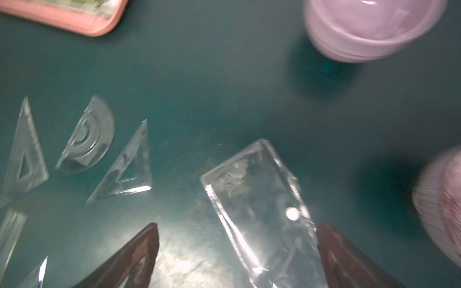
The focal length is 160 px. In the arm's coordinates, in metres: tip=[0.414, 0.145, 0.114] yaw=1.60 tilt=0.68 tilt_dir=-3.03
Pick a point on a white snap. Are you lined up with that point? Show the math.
White snap: at (292, 213)
Spot straight below the gripper: (242, 205)
Offset right in the picture ≈ 0.056 m
Offset up in the picture ≈ -0.008 m
Picture right, in the arm's axes = (cos(yaw), sin(yaw)) = (cos(1.60), sin(1.60)) = (-0.029, 1.000)
Picture up, in the arm's axes = (-sin(yaw), cos(yaw)) = (-1.000, -0.029)
Move = offset right · picture right + offset up · picture up = 0.056 · (-0.029, 1.000) + (-0.008) · (-1.000, -0.029) = (0.006, 0.056) m
New position = tip + move = (0.414, 0.145) + (0.006, 0.056) = (0.420, 0.201) m
Distance to move = √(0.006² + 0.056²) = 0.056 m
Lined up (within 0.02 m)? 0.056 ≥ 0.02, so no
